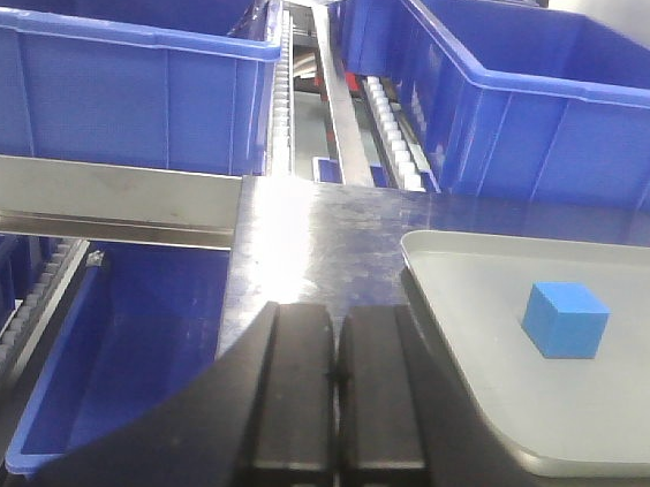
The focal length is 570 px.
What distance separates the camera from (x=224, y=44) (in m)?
0.516

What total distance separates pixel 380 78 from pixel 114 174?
0.556 metres

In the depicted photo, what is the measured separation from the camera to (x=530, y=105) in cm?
58.3

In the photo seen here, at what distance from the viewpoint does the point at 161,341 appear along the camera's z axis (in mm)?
1392

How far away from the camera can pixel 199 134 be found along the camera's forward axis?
22.44 inches

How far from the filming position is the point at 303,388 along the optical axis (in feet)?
0.295

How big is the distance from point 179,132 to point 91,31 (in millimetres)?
120

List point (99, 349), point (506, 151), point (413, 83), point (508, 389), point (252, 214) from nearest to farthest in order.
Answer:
1. point (508, 389)
2. point (252, 214)
3. point (506, 151)
4. point (413, 83)
5. point (99, 349)

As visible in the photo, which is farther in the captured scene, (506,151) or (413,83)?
(413,83)

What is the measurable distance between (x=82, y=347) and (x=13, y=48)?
815mm

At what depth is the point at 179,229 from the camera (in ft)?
2.016

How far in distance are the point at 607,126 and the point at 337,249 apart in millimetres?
345

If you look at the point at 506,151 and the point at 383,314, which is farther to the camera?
the point at 506,151

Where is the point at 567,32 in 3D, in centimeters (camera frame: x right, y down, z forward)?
(40.8, -35.5, 94.6)

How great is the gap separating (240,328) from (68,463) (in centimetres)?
30.7

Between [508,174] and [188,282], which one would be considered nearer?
[508,174]

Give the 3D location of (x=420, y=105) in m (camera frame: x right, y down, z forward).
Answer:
(0.133, -0.194, 0.787)

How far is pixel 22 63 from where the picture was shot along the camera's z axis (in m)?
0.518

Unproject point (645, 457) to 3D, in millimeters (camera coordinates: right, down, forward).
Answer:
(167, 111, 307)

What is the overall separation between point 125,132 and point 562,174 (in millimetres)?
469

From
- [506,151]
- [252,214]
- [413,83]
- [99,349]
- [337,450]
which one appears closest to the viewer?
[337,450]

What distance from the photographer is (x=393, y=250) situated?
1.568ft

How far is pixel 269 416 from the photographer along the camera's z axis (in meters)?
0.083
